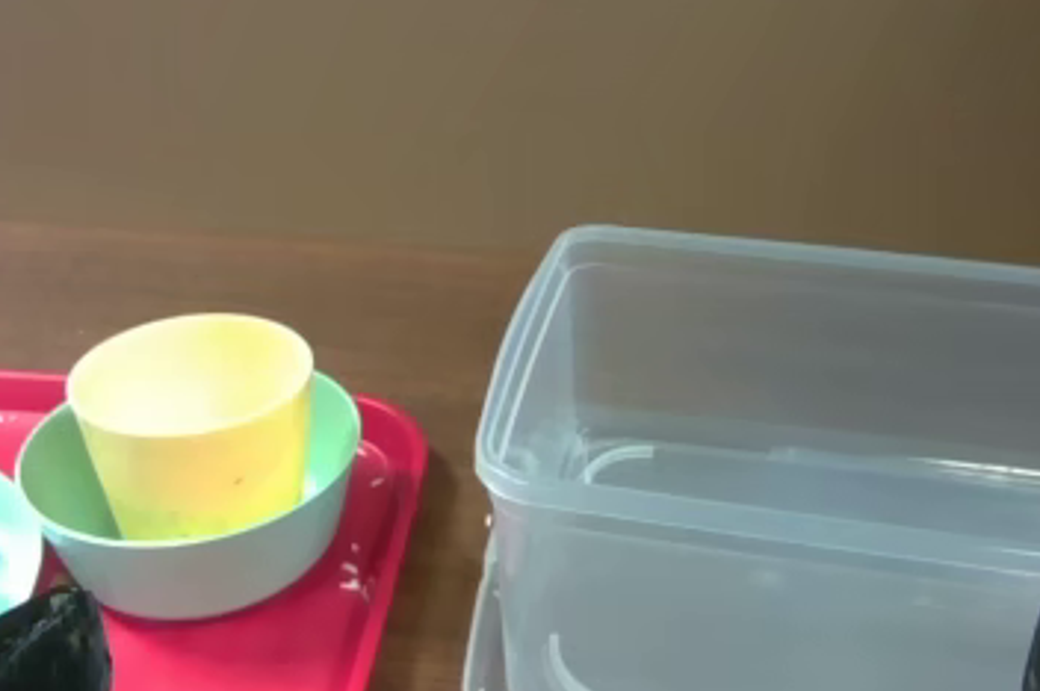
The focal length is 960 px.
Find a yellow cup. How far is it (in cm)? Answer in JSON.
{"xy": [193, 388], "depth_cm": 32.9}
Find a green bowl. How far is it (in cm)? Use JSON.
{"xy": [193, 577], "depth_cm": 30.8}
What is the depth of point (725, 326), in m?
0.41
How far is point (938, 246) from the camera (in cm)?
59.9
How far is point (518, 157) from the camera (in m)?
0.60
